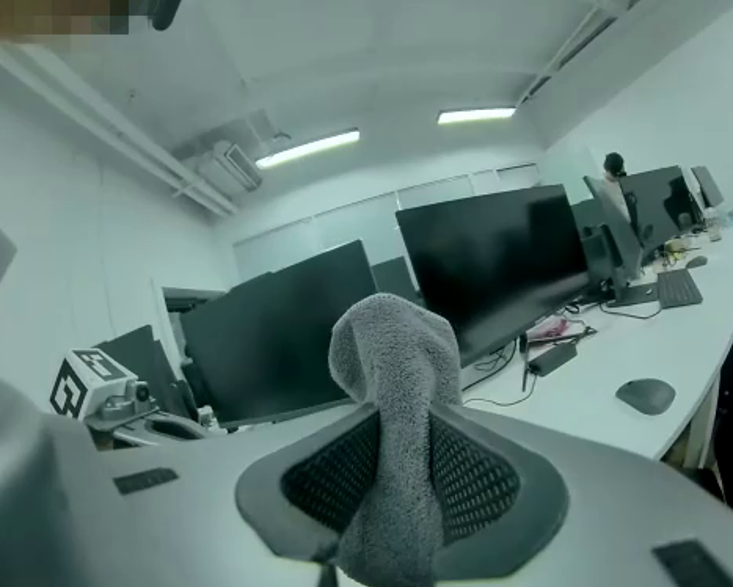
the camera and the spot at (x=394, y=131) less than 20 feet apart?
yes
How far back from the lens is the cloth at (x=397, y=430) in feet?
roughly 0.3 feet
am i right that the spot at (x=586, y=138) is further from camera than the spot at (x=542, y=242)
yes
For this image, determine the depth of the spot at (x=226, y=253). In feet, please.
roughly 10.6 feet
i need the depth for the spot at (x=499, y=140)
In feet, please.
roughly 10.5 feet
